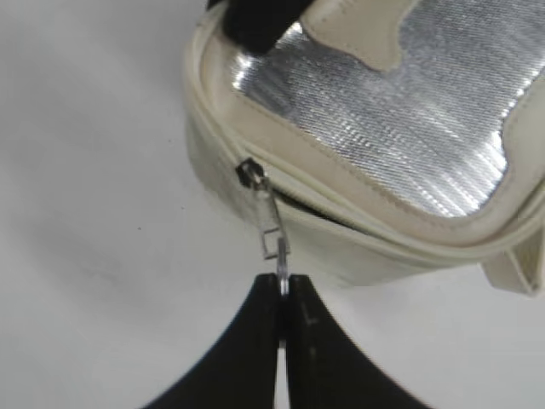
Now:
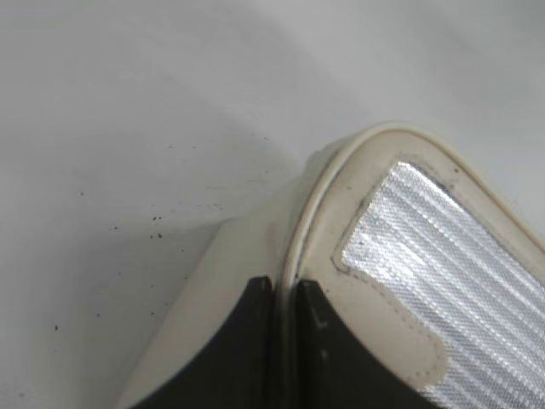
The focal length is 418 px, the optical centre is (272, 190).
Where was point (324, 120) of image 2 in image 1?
out of view
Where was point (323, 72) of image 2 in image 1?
out of view
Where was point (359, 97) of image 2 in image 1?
out of view
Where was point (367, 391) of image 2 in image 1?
on the gripper
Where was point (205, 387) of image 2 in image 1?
on the gripper
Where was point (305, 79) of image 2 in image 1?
out of view
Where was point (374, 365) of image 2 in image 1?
on the gripper
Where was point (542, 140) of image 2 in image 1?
out of view
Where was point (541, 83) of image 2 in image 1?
out of view
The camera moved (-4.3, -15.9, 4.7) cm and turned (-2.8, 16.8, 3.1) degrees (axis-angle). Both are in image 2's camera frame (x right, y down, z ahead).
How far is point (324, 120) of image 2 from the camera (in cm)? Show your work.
Same point in image 1: out of view, so can't triangulate
Depth ≈ 30.5 cm
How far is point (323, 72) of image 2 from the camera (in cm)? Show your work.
Same point in image 1: out of view, so can't triangulate
Depth ≈ 31.8 cm
